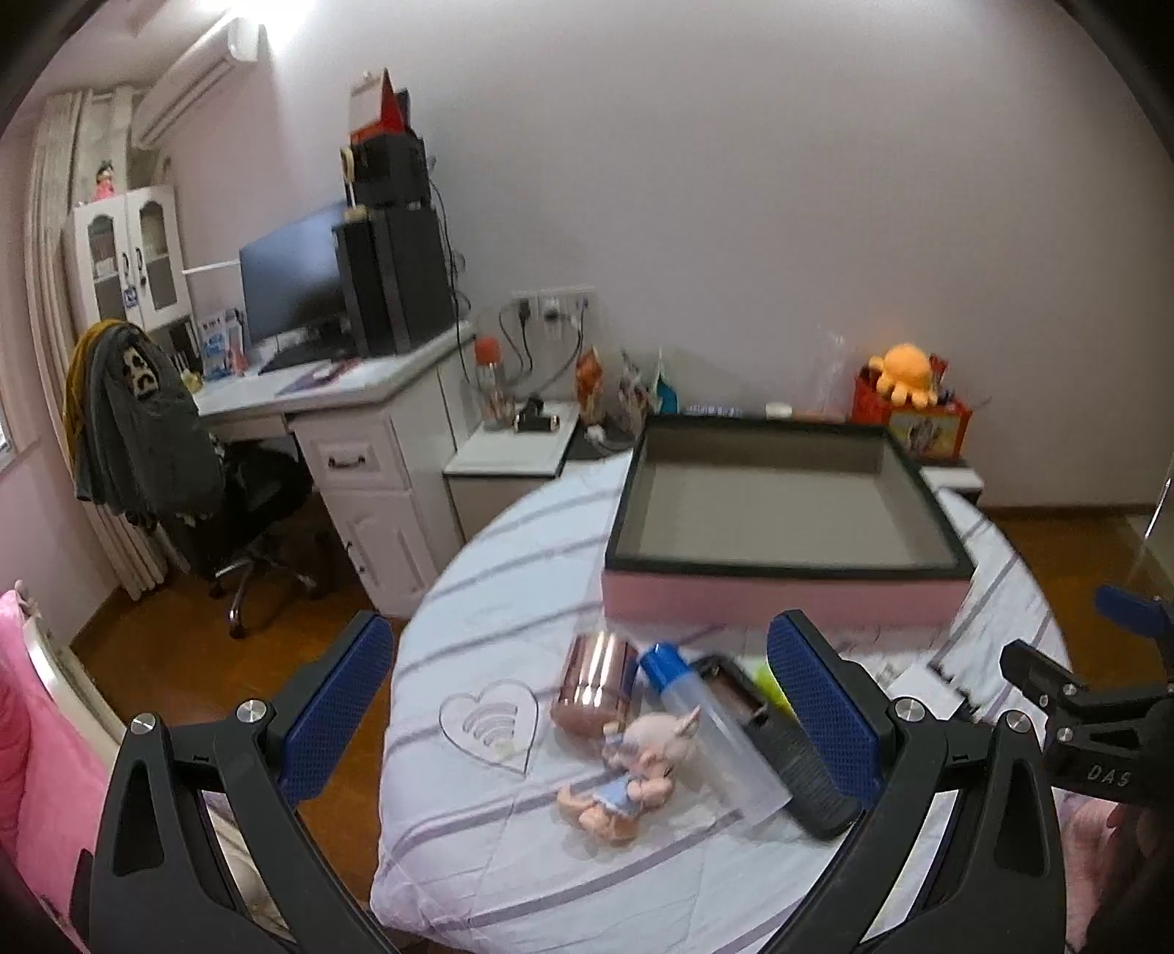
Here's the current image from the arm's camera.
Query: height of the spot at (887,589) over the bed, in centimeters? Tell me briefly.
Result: It's 4.0 centimetres up.
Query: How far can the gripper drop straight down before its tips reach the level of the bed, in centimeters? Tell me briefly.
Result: The drop is 15.3 centimetres.
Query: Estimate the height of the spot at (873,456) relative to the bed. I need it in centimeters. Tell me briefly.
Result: Its height is 2.3 centimetres.
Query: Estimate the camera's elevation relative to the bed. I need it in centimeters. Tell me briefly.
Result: It's 25.3 centimetres up.
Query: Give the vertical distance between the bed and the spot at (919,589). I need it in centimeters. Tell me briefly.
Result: It's 4.0 centimetres up.
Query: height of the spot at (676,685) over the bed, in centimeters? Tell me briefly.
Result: It's 2.8 centimetres up.
